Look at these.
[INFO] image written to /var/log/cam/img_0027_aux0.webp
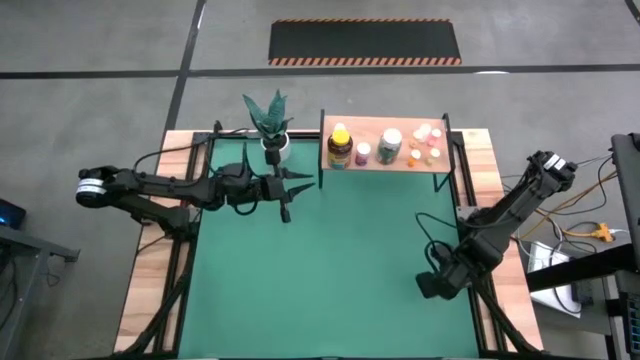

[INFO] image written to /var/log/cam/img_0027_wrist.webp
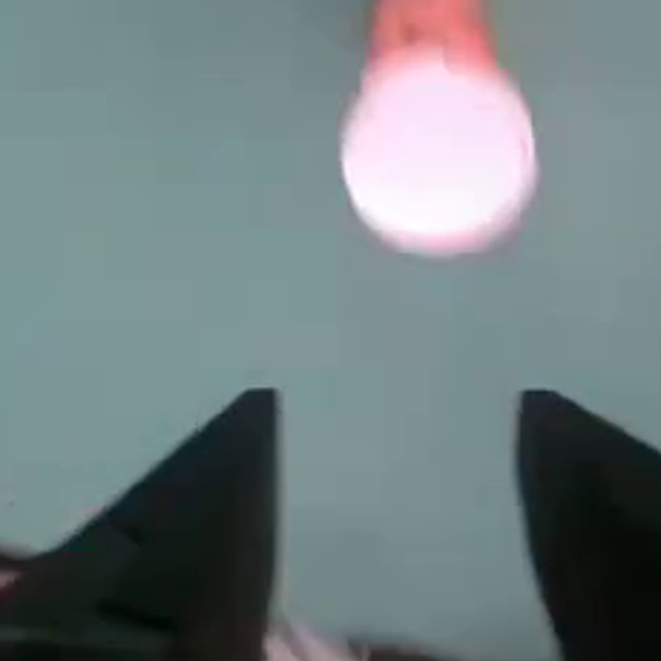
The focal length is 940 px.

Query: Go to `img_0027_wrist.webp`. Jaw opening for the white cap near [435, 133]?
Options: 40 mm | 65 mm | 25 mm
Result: 25 mm
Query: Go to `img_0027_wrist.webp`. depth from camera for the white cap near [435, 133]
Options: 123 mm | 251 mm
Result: 123 mm
